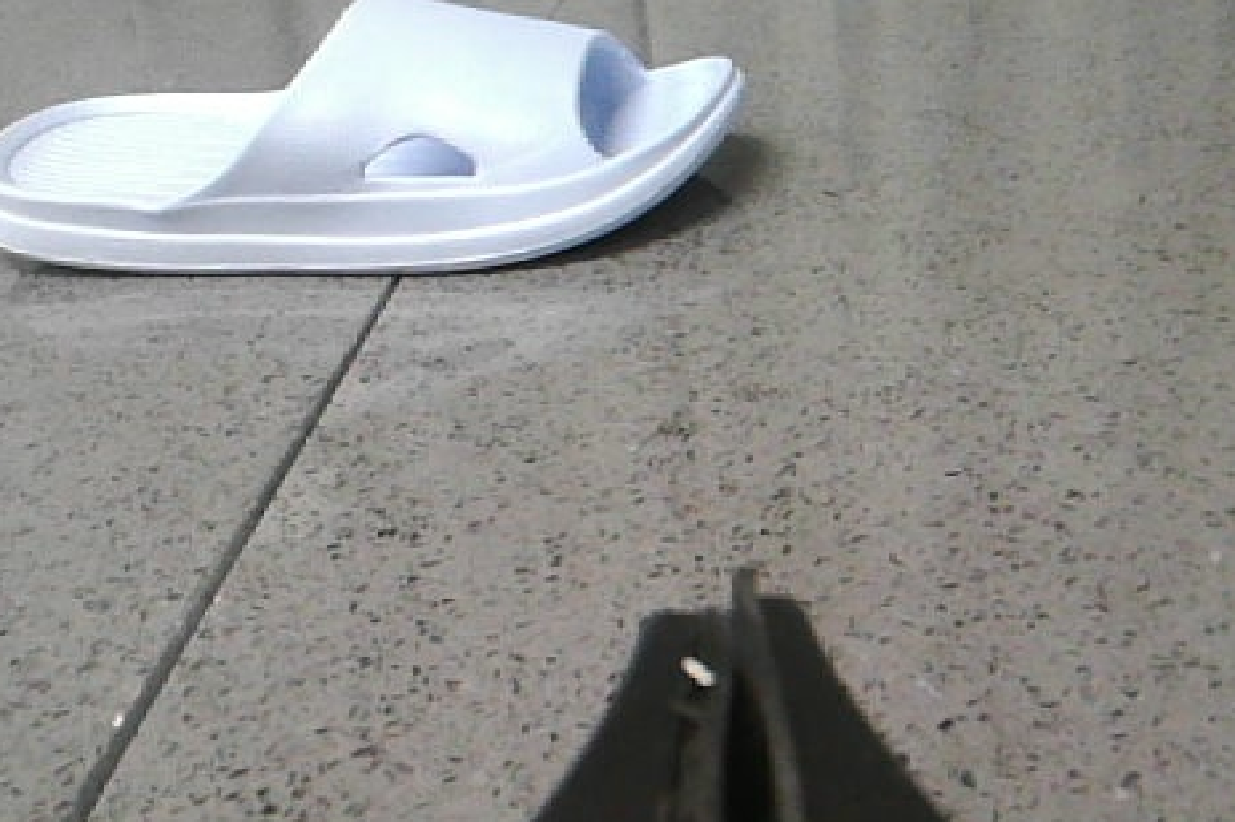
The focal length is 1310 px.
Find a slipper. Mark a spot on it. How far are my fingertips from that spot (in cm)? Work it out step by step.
Where the fingertips would meet: at (736, 709), depth: about 11.7 cm
Slipper: at (440, 139), depth: about 36.6 cm
Ahead = object depth - fingertip depth = 36.6 - 11.7 = 24.9 cm
Right of the fingertips: about -7.6 cm
Down from the fingertips: about -9.1 cm
Total distance = sqrt(ahead^2 + right^2 + down^2) = sqrt(24.9^2 + (-7.6)^2 + (-9.1)^2) = 27.6 cm
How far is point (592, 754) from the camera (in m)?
0.09
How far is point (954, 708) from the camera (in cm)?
20.9
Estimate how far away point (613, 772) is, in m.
0.09
